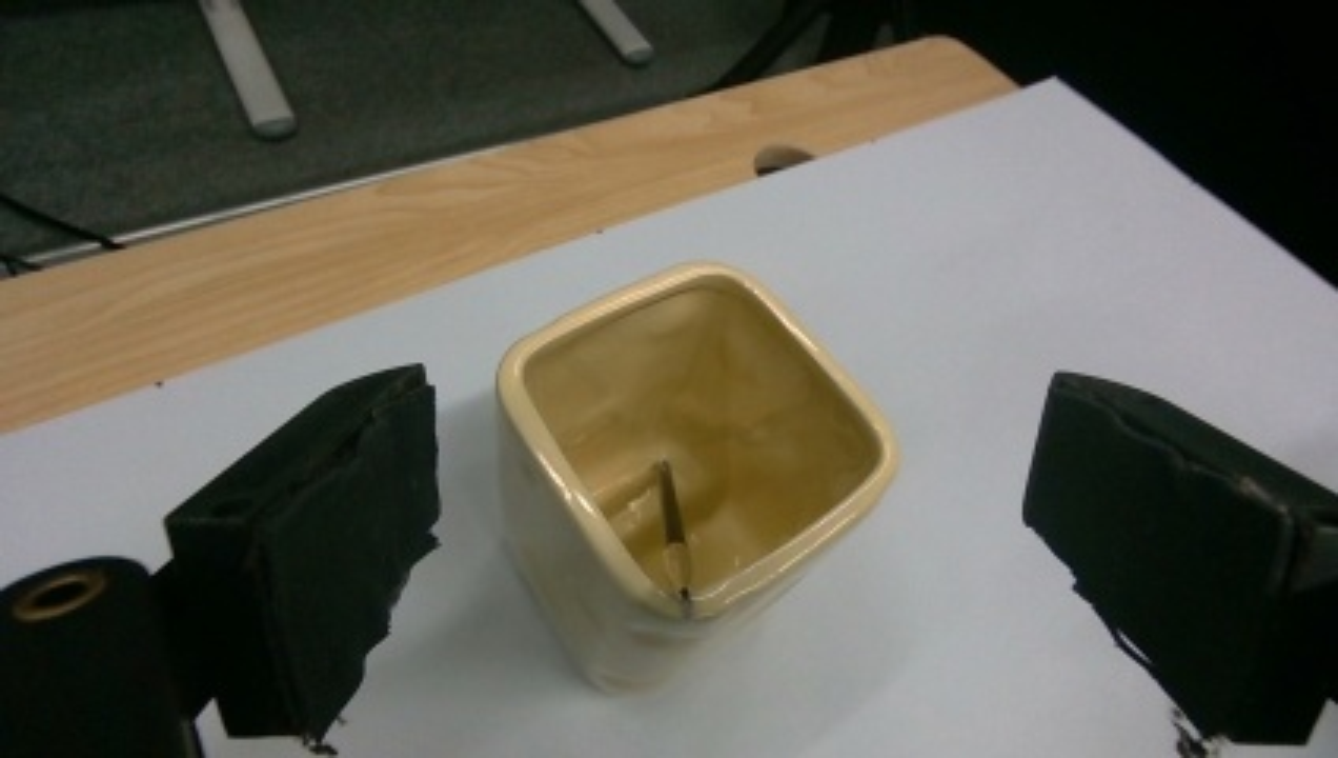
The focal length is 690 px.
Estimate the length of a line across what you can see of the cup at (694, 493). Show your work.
Actual size ~ 8.4 cm
Opposite edges: (568, 316), (770, 599)
Size in pixels = sqrt((770 - 568)**2 + (599 - 316)**2) = 348 px
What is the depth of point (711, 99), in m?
0.455
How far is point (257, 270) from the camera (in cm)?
32.1
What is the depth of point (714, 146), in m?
0.428
